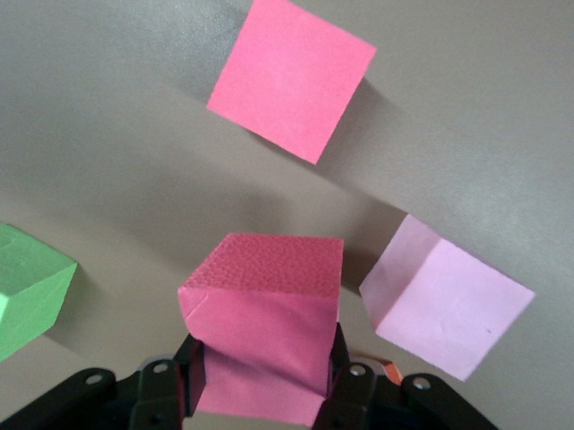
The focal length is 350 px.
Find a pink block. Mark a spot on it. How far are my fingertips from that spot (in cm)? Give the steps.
Where the fingertips would meet: at (268, 350), depth: about 16.4 cm
Pink block: at (293, 72), depth: about 15.9 cm
Ahead = object depth - fingertip depth = 15.9 - 16.4 = -0.5 cm
Right of the fingertips: about 1.2 cm
Down from the fingertips: about -13.0 cm
Total distance = sqrt(ahead^2 + right^2 + down^2) = sqrt((-0.5)^2 + 1.2^2 + (-13.0)^2) = 13.1 cm
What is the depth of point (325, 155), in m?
0.23
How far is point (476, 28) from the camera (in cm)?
20.3
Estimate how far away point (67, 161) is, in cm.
23.7
